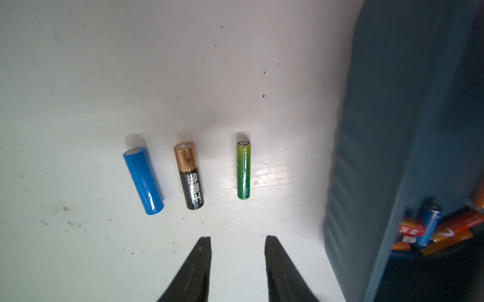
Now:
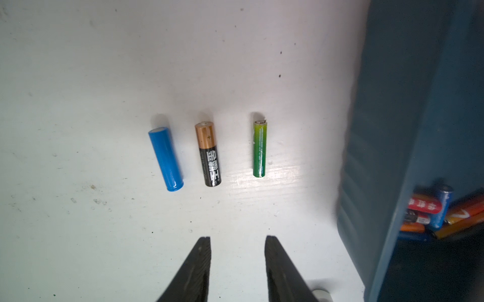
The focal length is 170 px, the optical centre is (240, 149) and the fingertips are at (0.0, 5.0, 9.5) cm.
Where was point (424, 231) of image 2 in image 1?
[410, 249]
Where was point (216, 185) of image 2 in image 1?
[198, 208]
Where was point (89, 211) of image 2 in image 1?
[62, 233]
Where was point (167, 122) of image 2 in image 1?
[144, 142]
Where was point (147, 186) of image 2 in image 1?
[125, 207]
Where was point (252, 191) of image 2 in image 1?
[237, 211]
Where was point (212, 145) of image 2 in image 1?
[193, 167]
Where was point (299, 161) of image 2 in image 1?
[285, 181]
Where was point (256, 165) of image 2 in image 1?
[240, 187]
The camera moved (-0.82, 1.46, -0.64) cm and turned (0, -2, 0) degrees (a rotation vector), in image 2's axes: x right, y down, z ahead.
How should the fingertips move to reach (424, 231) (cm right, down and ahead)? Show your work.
Same point in image 1: (410, 249)
Lens distortion: small, but non-square pixels can throw off triangulation
Depth by eye ≈ 15.6 cm
Right of the camera ≈ 17.0 cm
Down from the camera ≈ 7.2 cm
From the fingertips = (right, down, depth) - fingertips = (17.0, 7.2, 15.6) - (0.0, 5.0, 9.5) = (17.0, 2.2, 6.1) cm
Between the fingers? no
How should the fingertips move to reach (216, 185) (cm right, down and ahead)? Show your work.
Same point in image 1: (198, 208)
Lens distortion: small, but non-square pixels can throw off triangulation
Depth by eye ≈ 13.7 cm
Right of the camera = (x - centre x) · depth / focal length = (216 - 240) · 13.7 / 170 = -1.9 cm
Down from the camera = (y - centre y) · depth / focal length = (185 - 149) · 13.7 / 170 = 2.9 cm
From the fingertips = (right, down, depth) - fingertips = (-1.9, 2.9, 13.7) - (0.0, 5.0, 9.5) = (-1.9, -2.1, 4.2) cm
Between the fingers? no
